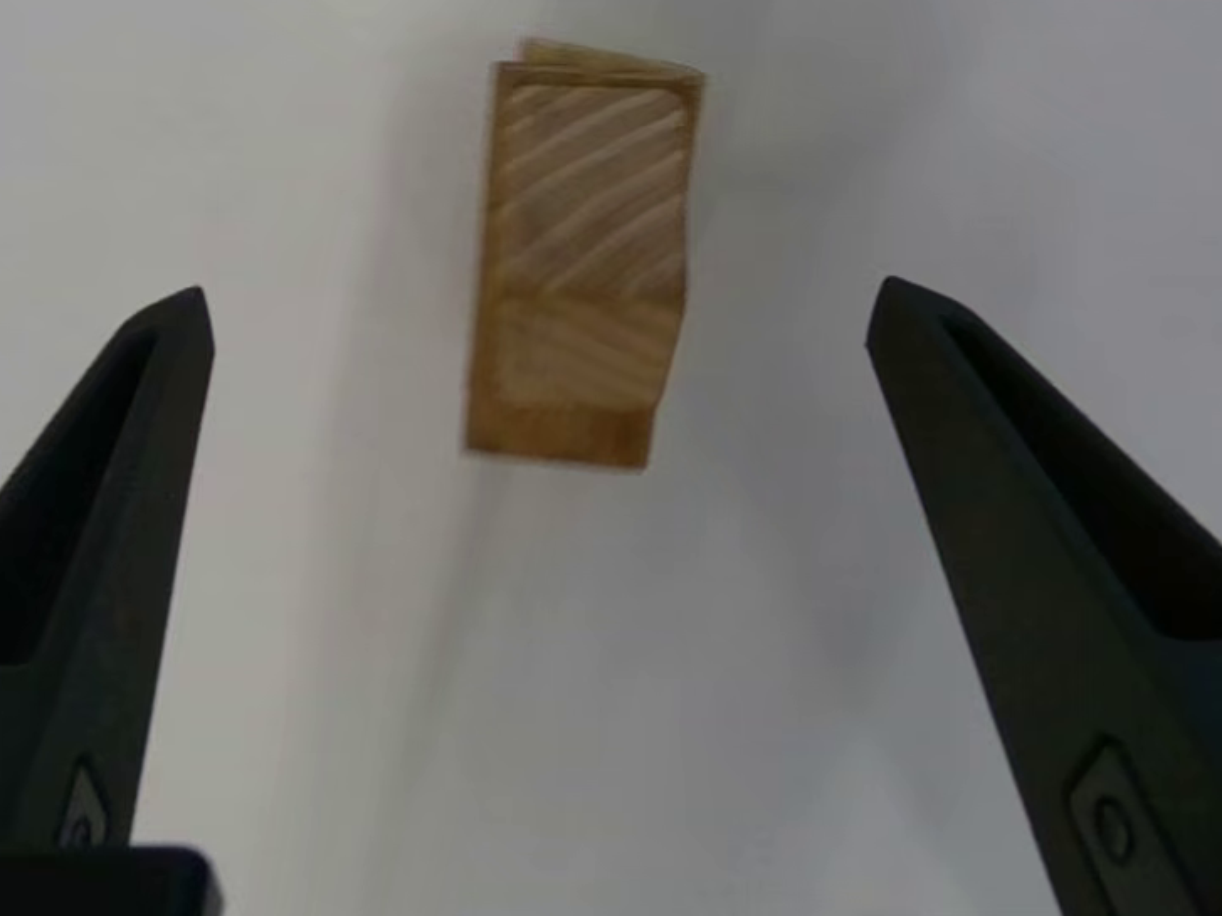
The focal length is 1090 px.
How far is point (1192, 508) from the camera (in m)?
0.213
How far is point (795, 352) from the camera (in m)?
0.207
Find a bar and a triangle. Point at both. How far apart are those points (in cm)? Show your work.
Bar: pixel (560, 429), depth ≈ 16.6 cm
Triangle: pixel (590, 229), depth ≈ 15.1 cm
Gap in the image plane ≈ 2.9 cm
Depth gap = 16.6 − 15.1 = 1.5 cm
Distance = √(gap in the image plane² + depth gap²) = √(2.9² + 1.5²) = 3.3 cm
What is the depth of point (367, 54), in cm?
19.3
